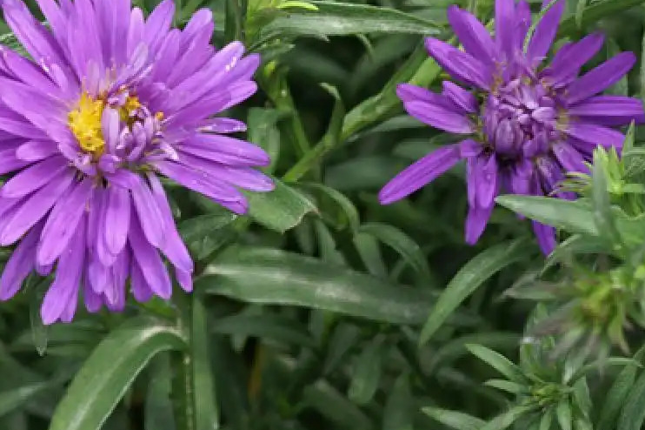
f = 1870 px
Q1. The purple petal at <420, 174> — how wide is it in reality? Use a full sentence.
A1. The width of the purple petal at <420, 174> is 0.3 cm.

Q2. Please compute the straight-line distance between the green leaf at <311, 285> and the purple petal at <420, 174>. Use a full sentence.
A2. The green leaf at <311, 285> and the purple petal at <420, 174> are 2.2 cm apart.

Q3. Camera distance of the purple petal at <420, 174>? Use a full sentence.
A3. The depth of the purple petal at <420, 174> is 22.0 cm.

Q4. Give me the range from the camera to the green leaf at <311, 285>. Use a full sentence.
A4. The z-distance from the camera to the green leaf at <311, 285> is 23.2 cm.

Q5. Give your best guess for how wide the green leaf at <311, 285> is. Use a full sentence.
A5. To fit around the green leaf at <311, 285>, the fingers should spread 0.6 cm.

